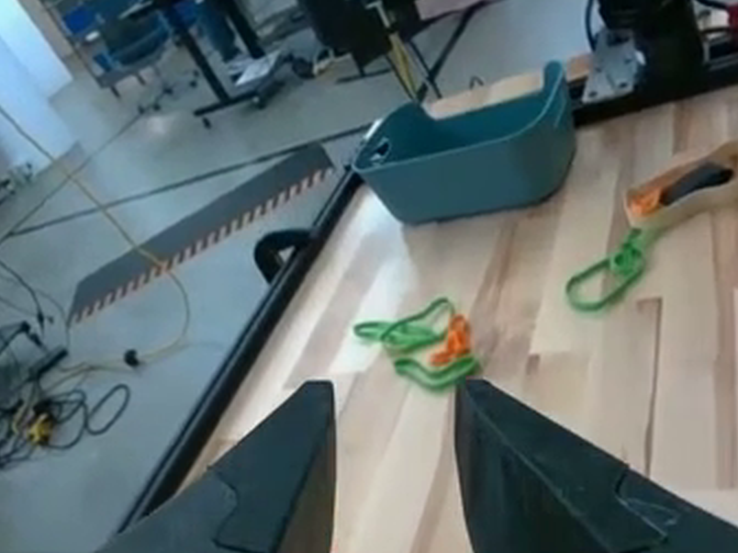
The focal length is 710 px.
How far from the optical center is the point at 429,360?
21.73 inches

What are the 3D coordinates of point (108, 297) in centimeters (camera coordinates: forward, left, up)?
(338.8, 126.6, -10.1)

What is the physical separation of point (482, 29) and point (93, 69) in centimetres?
358.6

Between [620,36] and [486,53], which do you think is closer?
[620,36]

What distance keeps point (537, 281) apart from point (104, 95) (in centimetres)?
609.3

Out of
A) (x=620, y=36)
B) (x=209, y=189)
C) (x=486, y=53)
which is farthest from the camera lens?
(x=209, y=189)

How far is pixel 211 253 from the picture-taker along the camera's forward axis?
10.540 feet

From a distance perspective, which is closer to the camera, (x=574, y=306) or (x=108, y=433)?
(x=574, y=306)

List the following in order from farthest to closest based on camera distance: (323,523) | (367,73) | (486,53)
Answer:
(367,73)
(486,53)
(323,523)

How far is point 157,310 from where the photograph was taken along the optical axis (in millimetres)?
3015

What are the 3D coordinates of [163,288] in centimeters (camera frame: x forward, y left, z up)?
(314.9, 92.4, -5.4)

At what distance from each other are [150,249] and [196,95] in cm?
222.1

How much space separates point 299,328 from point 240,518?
620 mm

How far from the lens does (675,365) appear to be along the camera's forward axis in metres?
0.445

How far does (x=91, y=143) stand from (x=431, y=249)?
5764 mm

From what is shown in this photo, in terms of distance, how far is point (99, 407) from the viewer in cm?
257.0

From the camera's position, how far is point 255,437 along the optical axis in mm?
83

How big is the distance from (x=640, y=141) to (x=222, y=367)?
436 mm

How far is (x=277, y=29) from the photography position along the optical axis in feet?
17.653

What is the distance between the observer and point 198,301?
287.7 centimetres

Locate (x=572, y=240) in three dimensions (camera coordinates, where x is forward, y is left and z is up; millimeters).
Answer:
(592, -165, 30)

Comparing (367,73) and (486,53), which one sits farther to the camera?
(367,73)

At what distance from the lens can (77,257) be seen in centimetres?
405.5
